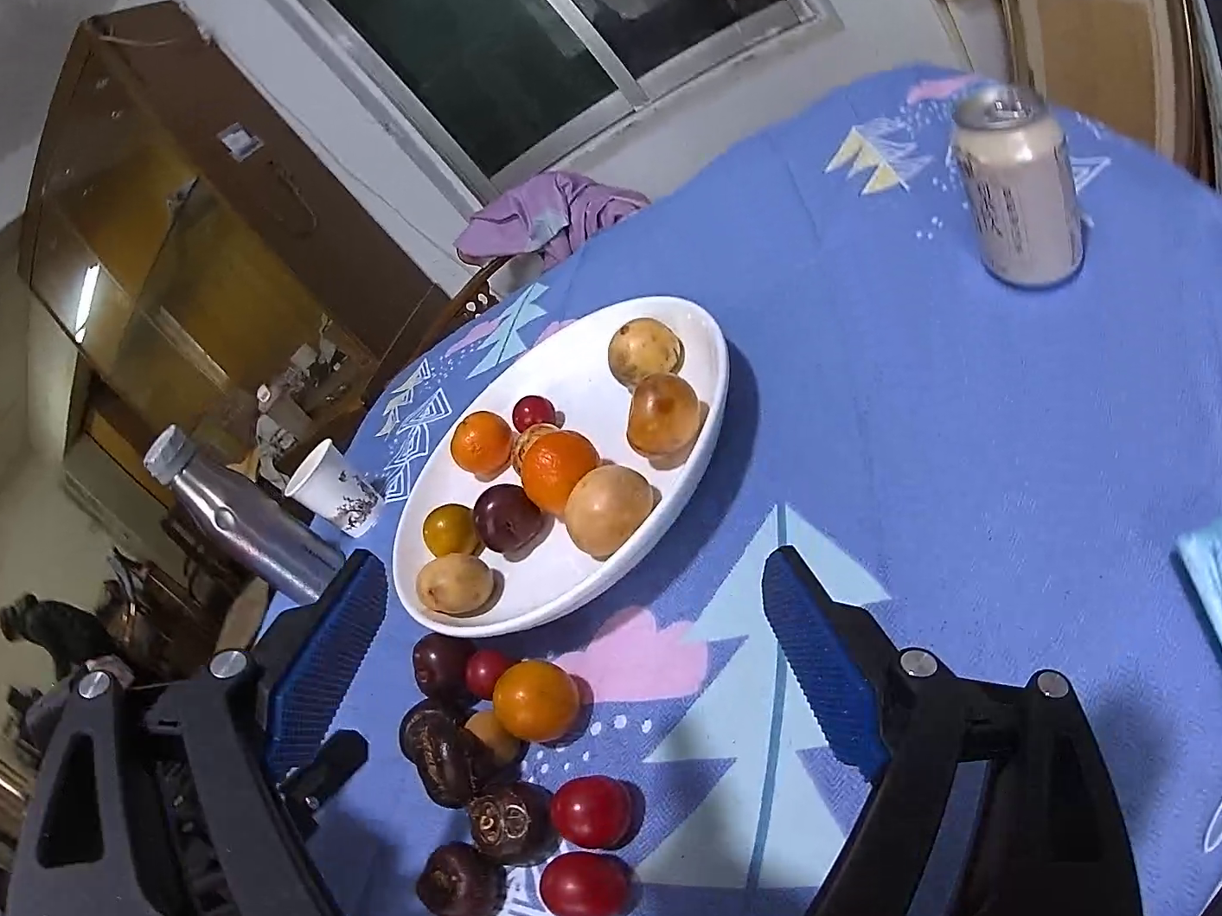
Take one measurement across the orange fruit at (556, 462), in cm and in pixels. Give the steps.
Actual span ≈ 4.4 cm
Endpoints: (530, 498), (578, 434)
Apparent span = √((578 − 530)² + (498 − 434)²) = 80 px
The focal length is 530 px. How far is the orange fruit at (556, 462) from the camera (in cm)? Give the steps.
Distance from the camera = focal length × actual span / apparent span = 530 × 4.4 / 80 = 29.1 cm
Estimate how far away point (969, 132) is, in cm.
16.8
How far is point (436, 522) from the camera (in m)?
0.321
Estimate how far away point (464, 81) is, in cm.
130.9
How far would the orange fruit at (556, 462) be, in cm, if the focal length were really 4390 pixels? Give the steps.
Distance from the camera = focal length × actual span / apparent span = 4390 × 4.4 / 80 = 241.4 cm
